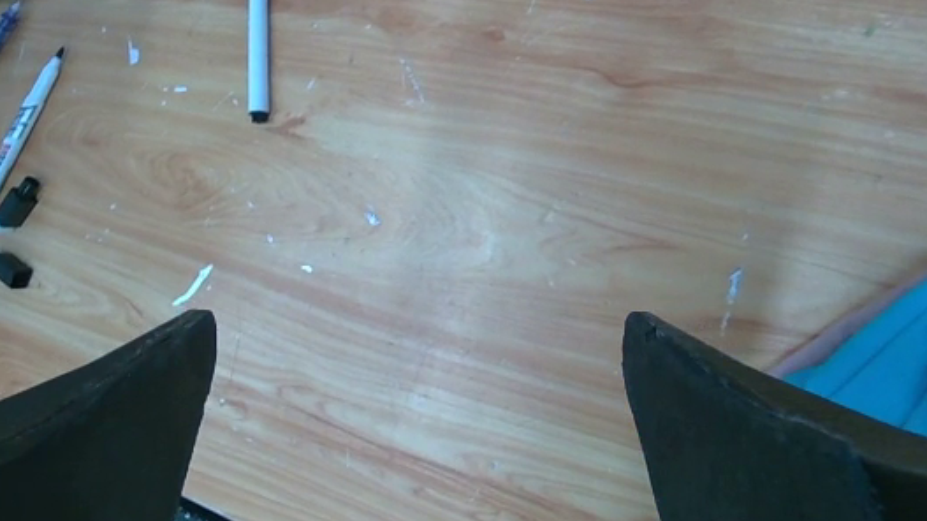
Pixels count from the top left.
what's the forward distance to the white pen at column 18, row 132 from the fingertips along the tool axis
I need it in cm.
23.0 cm
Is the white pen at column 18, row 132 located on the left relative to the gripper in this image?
Yes
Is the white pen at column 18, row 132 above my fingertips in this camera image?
Yes
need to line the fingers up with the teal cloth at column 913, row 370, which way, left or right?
Right
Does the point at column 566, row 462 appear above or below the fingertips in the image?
Below
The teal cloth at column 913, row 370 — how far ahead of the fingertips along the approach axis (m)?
0.025 m
